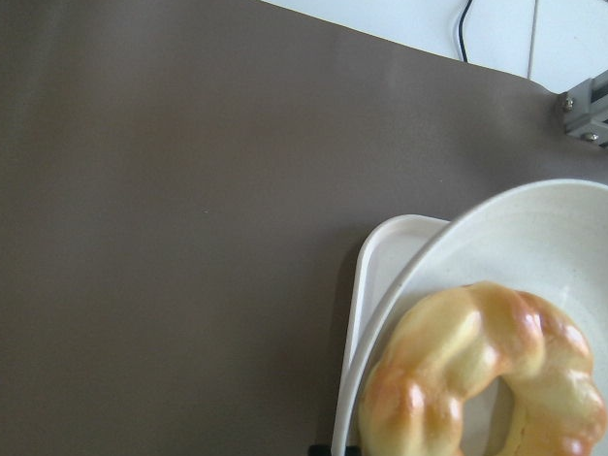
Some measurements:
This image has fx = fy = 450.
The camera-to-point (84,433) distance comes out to two hundred thirty-four millimetres.
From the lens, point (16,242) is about two hundred forty-three millimetres away.
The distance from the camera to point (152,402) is two hundred forty-four millimetres.
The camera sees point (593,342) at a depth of two hundred twelve millimetres.
